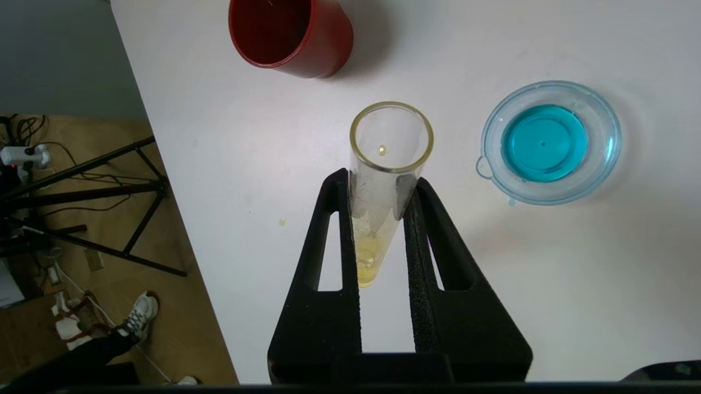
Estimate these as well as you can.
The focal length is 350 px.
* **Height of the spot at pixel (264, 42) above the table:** 0.056 m
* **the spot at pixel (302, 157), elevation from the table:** 0.000 m
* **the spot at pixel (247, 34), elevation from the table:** 0.076 m
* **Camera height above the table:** 0.333 m
